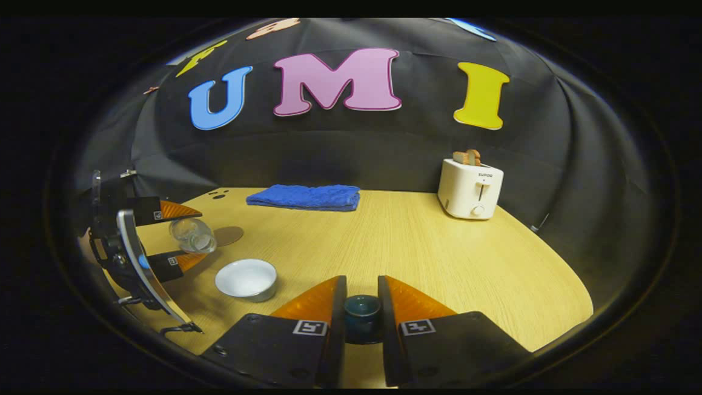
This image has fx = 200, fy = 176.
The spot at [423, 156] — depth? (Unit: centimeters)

56.7 cm

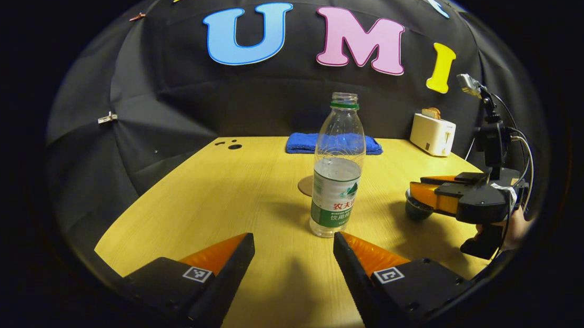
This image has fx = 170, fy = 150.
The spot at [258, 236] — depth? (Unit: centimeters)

23.7 cm

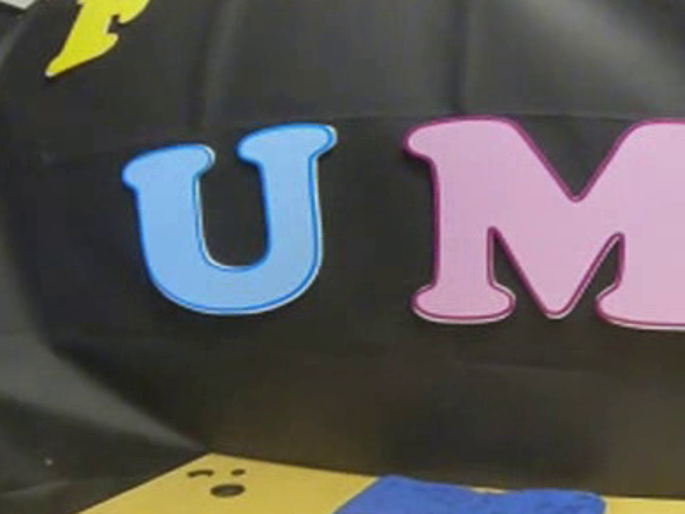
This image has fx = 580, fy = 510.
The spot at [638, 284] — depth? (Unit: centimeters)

59.4 cm

